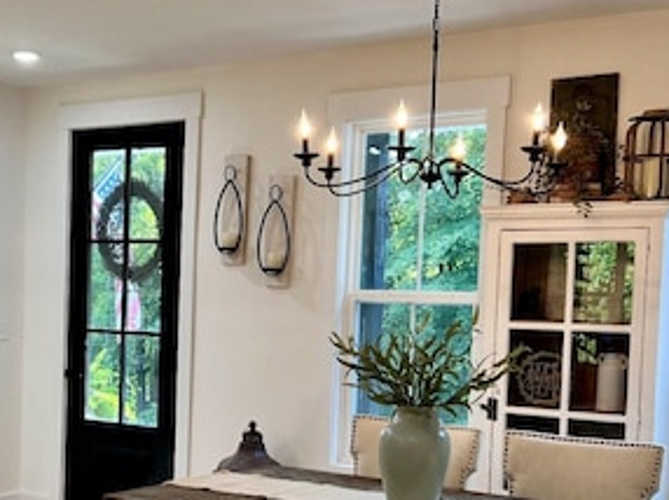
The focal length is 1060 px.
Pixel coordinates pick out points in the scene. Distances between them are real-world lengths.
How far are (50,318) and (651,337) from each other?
352cm

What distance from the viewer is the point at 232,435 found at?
5.57 m

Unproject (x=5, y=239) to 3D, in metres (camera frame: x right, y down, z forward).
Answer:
(-1.97, -0.07, 6.23)

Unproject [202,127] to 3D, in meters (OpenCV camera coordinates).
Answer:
(-0.71, -0.66, 5.75)

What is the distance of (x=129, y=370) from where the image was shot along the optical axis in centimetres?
600

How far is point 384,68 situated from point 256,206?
954mm

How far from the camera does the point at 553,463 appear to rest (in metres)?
3.76

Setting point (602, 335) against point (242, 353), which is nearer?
point (602, 335)

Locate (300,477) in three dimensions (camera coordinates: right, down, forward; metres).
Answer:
(-0.12, 0.81, 3.75)

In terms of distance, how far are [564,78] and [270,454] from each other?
7.49 feet

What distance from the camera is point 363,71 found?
5298 mm

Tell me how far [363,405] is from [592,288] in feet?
4.54

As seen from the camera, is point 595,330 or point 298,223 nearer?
point 595,330

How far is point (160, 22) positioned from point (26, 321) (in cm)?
239

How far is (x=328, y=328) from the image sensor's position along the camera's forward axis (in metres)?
5.32

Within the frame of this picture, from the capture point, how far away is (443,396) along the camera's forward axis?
3.17 metres

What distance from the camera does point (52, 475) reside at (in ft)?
20.2

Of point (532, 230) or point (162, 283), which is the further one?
point (162, 283)

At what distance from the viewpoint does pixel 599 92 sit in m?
4.69

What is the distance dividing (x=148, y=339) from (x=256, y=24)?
6.54 feet

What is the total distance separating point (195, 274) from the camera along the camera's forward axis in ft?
18.8
